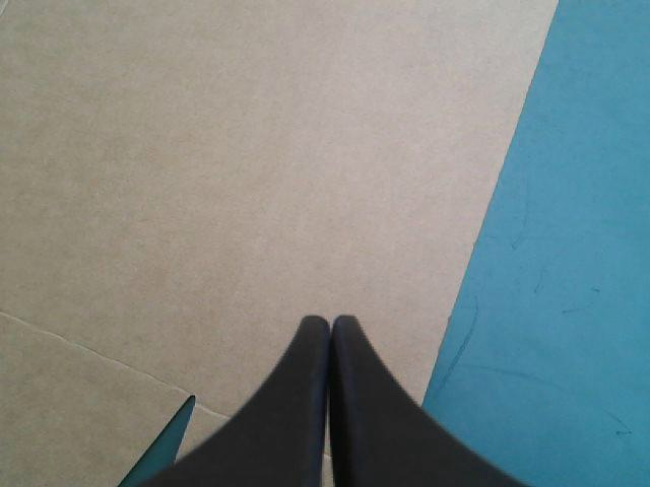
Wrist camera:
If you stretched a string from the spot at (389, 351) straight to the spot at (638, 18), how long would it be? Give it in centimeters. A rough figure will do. 22
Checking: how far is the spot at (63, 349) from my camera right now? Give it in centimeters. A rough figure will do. 24
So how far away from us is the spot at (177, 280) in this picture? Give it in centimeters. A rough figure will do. 25
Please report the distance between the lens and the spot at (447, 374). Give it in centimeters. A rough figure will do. 23
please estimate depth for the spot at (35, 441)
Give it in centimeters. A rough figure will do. 23
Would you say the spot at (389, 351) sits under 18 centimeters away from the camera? No.
